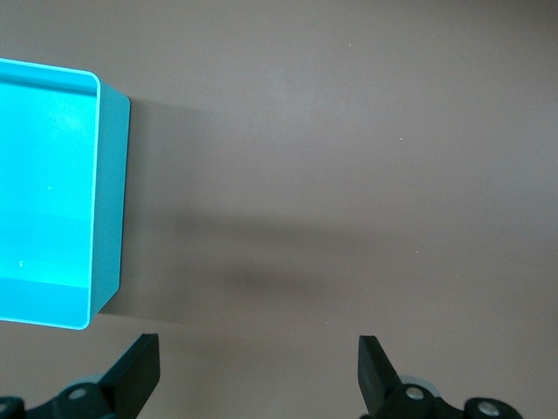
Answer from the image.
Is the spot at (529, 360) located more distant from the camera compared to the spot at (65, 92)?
yes
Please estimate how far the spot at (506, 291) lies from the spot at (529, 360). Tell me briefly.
~13.2 cm
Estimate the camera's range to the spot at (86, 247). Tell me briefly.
52.4 cm, roughly.
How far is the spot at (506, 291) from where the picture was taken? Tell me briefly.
53.8 cm from the camera.
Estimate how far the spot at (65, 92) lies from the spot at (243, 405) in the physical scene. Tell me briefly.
They're about 56.6 cm apart.
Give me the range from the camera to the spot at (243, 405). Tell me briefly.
The spot at (243, 405) sits about 57.4 cm away.
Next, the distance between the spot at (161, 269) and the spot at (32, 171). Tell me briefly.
I'd say 24.1 cm.
